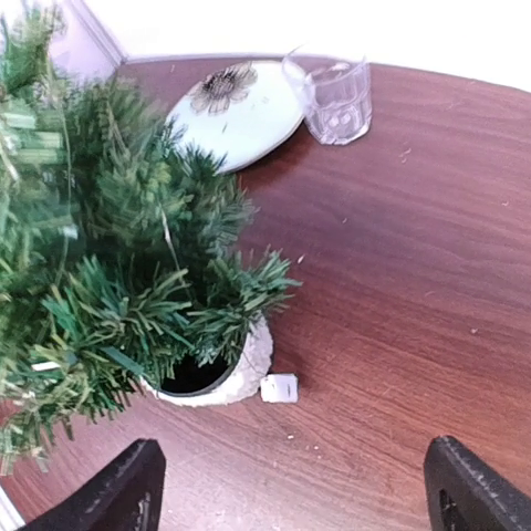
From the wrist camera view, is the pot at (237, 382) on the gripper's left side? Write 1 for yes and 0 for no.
1
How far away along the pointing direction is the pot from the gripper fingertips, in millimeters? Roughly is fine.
It's 124 millimeters.
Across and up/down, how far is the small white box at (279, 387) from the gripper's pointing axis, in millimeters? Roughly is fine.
It's 9 millimeters to the left and 99 millimeters down.
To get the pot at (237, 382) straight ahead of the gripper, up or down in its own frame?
In the end effector's frame, pointing straight at the pot at (237, 382) requires the gripper to move down.
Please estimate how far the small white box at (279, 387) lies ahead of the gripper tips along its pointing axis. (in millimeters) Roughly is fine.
Still 140 millimeters.
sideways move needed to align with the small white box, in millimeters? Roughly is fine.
9 millimeters to the left or so.
